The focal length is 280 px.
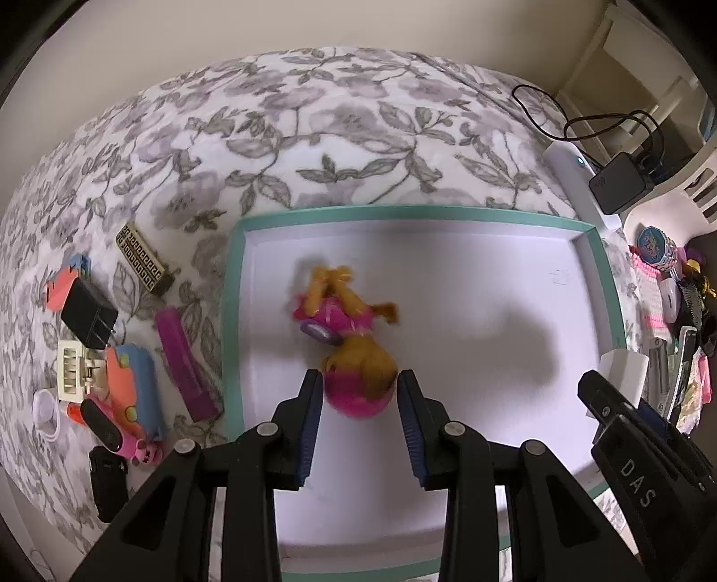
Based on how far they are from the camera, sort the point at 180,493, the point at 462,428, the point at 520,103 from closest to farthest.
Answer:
the point at 180,493 → the point at 462,428 → the point at 520,103

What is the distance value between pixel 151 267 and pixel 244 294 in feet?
0.279

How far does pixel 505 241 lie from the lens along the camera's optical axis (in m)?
0.191

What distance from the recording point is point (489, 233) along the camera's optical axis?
188 millimetres

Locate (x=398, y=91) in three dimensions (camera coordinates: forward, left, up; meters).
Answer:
(0.235, -0.045, 0.243)

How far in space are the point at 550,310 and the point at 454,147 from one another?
0.554ft

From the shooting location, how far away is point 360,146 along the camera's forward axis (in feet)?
0.679

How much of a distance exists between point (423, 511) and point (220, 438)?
14.2cm

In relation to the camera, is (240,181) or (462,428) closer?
(462,428)

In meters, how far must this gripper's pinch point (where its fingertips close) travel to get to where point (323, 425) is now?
0.048

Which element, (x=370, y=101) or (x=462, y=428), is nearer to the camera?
(x=462, y=428)

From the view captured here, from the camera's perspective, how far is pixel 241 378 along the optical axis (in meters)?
0.149

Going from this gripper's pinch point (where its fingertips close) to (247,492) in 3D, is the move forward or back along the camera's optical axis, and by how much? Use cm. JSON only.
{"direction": "back", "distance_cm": 7.9}

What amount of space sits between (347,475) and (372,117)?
29.6cm

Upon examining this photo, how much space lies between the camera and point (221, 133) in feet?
0.683

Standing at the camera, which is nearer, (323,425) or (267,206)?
(323,425)

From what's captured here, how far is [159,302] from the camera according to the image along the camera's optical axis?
0.170m

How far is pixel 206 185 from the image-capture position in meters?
0.194

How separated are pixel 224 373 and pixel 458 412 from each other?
0.142 meters

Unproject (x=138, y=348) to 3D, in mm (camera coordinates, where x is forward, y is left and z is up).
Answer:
(147, 153, -28)

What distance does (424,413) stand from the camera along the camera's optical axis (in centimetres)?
8.7

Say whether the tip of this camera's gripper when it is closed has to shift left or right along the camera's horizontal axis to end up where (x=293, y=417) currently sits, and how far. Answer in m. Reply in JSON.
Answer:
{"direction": "left", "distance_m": 0.021}

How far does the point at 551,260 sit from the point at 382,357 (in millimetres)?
179

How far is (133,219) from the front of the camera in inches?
7.28

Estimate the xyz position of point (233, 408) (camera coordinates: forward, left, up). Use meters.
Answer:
(0.133, 0.068, -0.055)

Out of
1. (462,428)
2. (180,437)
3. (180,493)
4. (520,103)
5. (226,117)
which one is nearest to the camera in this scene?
(180,493)

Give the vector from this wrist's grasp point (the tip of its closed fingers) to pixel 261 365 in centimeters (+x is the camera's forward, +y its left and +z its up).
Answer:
(3.0, 5.9, -0.1)
